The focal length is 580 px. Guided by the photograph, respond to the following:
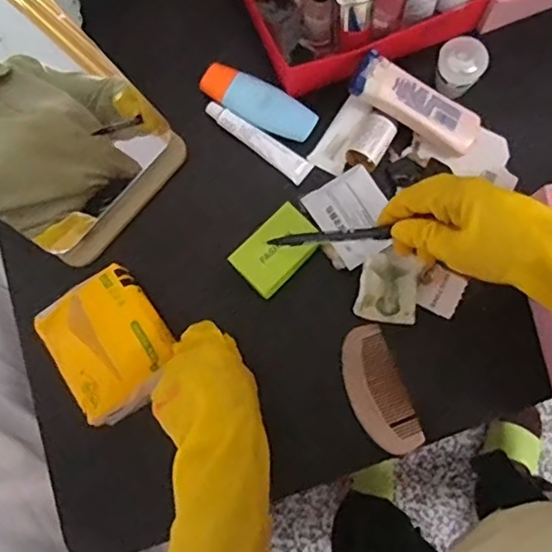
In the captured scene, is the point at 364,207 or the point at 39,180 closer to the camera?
the point at 364,207

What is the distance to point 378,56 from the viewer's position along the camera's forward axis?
1.798 ft

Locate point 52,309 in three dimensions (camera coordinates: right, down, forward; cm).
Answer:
(-20.0, 2.8, 53.4)

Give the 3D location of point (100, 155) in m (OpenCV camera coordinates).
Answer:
(-0.306, -0.211, 1.010)

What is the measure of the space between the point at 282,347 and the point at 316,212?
13.3 cm

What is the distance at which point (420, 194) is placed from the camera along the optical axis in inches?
16.73

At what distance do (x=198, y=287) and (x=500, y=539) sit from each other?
1.229 ft

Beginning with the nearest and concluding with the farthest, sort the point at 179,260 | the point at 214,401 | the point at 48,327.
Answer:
the point at 214,401, the point at 48,327, the point at 179,260

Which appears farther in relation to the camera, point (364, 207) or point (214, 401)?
point (364, 207)

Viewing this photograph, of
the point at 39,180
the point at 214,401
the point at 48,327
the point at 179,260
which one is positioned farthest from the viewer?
the point at 39,180

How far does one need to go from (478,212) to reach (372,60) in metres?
0.230

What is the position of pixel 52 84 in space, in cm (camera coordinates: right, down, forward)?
(-41.2, -35.4, 105.6)

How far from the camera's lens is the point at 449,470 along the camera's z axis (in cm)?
122.9

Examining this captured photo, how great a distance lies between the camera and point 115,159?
3.402 feet

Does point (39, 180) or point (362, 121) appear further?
point (39, 180)

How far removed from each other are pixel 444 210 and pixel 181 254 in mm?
283

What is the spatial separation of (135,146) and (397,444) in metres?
0.752

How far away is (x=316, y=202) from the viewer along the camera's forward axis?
21.99 inches

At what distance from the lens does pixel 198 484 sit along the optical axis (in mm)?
427

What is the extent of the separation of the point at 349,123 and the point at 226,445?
1.082ft

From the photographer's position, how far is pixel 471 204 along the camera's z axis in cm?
39.4

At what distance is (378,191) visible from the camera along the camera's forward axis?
22.05 inches

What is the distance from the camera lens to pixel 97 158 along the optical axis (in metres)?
1.000
